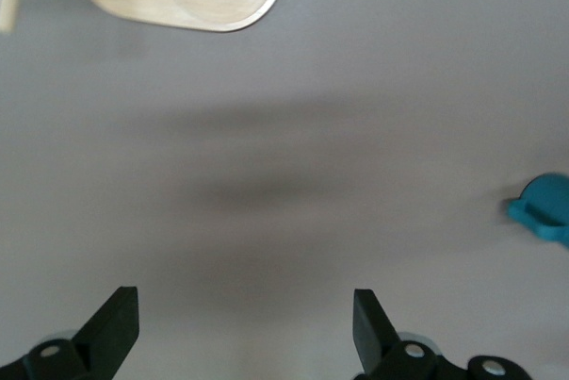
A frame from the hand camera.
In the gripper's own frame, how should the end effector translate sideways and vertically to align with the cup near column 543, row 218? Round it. 33cm to the right and 3cm down
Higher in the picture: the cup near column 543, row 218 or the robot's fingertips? the cup near column 543, row 218
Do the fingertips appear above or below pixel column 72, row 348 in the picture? above
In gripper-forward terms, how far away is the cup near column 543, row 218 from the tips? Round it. about 25cm
